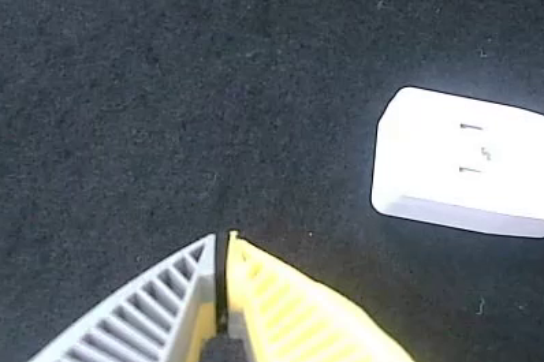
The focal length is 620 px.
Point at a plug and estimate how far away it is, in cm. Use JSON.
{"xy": [461, 163], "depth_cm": 15.0}
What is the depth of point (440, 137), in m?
0.152
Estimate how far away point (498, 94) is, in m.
0.179
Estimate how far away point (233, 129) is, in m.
0.179
